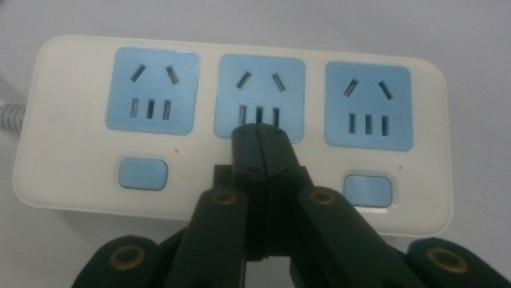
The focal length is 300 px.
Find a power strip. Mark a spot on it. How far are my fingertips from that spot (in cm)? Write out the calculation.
Where the fingertips would meet: pixel (253, 146), depth: about 11.2 cm
Power strip: pixel (139, 103), depth: about 11.8 cm
Ahead = object depth - fingertip depth = 11.8 - 11.2 = 0.6 cm
Right of the fingertips: about -4.4 cm
Down from the fingertips: about -1.6 cm
Total distance = sqrt(ahead^2 + right^2 + down^2) = sqrt(0.6^2 + (-4.4)^2 + (-1.6)^2) = 4.7 cm
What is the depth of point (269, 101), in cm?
11.7
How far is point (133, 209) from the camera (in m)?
0.111
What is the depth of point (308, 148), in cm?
11.4
